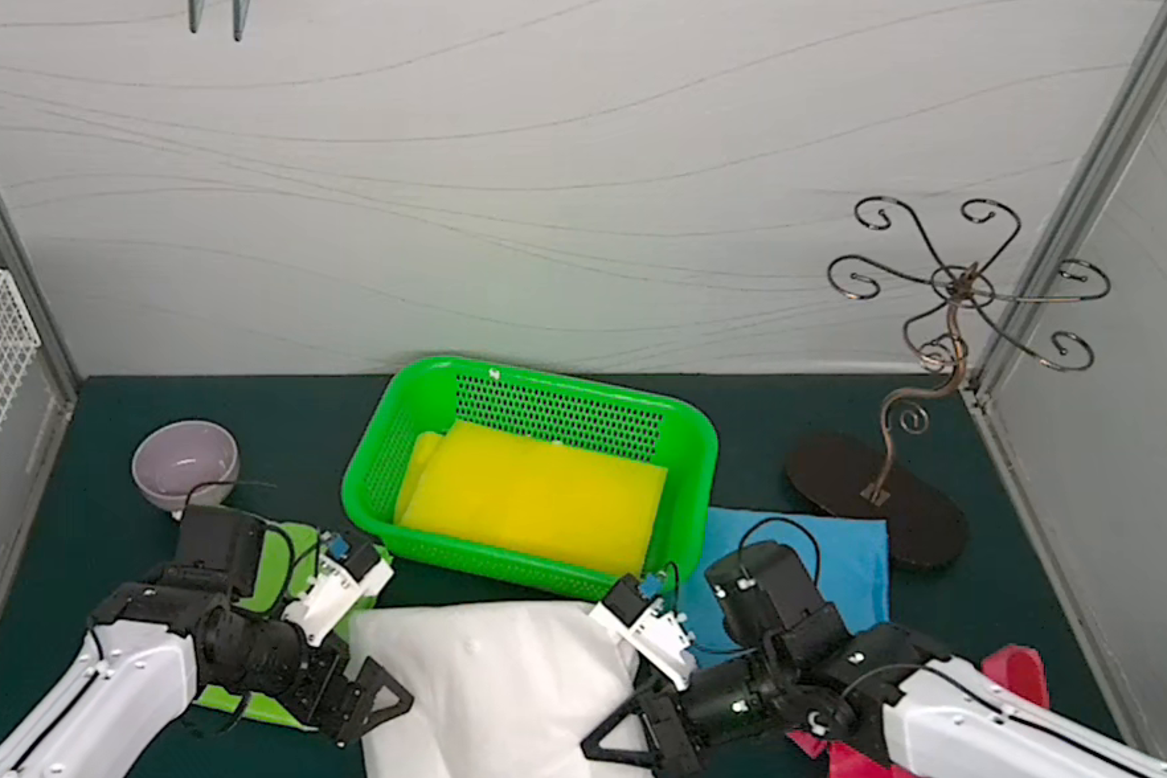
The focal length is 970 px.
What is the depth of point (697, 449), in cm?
106.2
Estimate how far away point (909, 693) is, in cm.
58.4
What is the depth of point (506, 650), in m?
0.777
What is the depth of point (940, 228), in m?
0.911
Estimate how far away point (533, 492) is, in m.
1.097
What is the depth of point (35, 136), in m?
0.996
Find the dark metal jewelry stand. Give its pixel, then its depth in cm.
(893, 500), 109.7 cm
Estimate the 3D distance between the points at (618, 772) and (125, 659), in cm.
38.8
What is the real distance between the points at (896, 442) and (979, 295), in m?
0.213
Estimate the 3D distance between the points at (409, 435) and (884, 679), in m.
0.661
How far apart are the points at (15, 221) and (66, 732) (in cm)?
76.2
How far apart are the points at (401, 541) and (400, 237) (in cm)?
35.6
